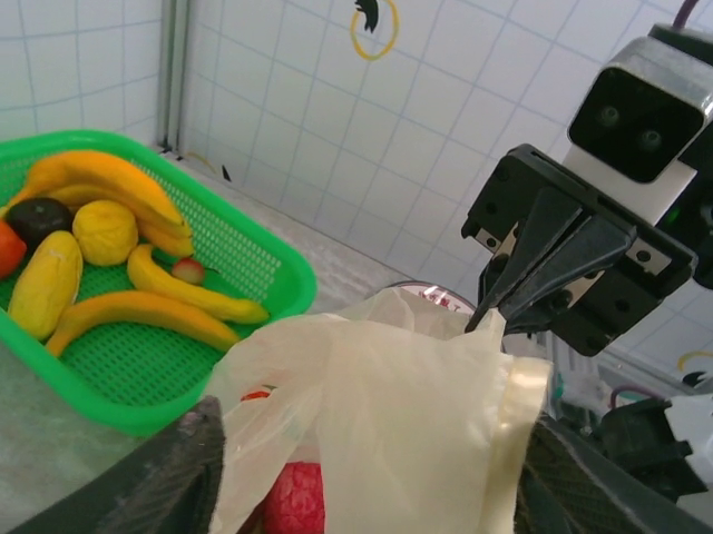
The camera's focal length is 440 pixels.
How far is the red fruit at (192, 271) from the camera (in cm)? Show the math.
True span: about 3.8 cm
Endpoints: (174, 263), (204, 277)
Apparent span = sqrt((204 - 174)^2 + (277 - 263)^2) = 33 px
Distance = focal length * true span / apparent span = 440 * 3.8 / 33 = 50.7 cm
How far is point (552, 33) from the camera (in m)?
0.536
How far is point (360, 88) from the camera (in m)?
0.644
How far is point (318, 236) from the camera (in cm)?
70.1
